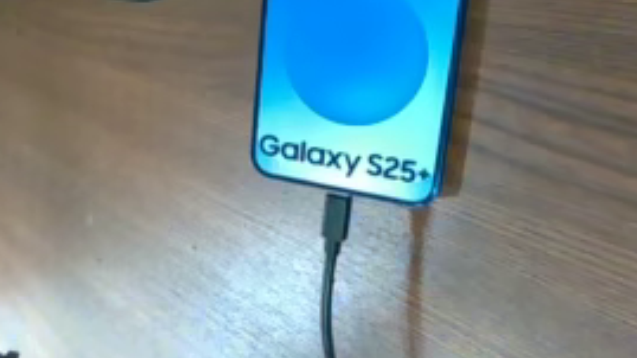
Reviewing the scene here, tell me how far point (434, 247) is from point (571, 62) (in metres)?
0.092

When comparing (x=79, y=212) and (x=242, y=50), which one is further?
(x=79, y=212)

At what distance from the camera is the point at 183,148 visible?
43.8cm

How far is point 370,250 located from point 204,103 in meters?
0.135

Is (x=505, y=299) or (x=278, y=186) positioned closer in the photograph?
(x=505, y=299)

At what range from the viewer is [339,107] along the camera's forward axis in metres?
0.305

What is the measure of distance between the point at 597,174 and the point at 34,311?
543mm

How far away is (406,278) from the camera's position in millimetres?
322

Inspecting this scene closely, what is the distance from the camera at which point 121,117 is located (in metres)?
0.490

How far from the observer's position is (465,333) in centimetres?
30.3

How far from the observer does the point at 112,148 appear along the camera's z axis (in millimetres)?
508

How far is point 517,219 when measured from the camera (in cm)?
27.8

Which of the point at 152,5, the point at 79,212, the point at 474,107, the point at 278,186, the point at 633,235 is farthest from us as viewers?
the point at 79,212

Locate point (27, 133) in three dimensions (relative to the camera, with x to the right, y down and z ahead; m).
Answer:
(-0.245, -0.038, 0.625)

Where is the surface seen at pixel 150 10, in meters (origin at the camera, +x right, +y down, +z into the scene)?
(-0.101, -0.101, 0.446)

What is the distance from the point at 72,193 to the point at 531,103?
397 mm

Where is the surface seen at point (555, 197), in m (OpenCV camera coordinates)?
(0.078, 0.006, 0.266)

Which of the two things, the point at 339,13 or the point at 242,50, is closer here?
the point at 339,13

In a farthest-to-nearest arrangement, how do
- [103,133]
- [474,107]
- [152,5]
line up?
[103,133]
[152,5]
[474,107]

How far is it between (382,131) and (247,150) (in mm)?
111

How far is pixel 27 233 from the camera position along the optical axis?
654 mm

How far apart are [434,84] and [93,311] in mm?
376

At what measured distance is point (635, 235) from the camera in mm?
248
